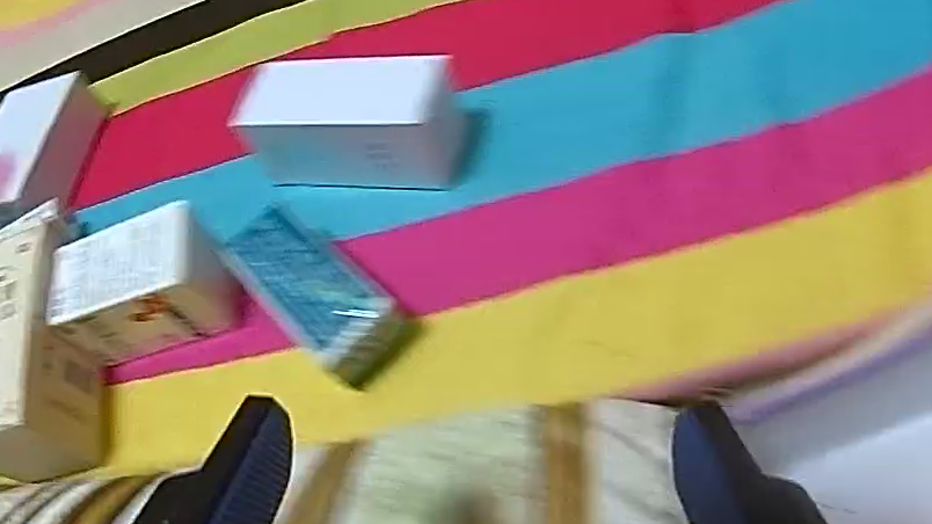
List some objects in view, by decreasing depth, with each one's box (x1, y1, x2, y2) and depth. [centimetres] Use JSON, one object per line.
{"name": "white box", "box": [230, 56, 467, 188], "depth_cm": 25.4}
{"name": "white box", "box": [46, 202, 235, 363], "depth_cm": 23.9}

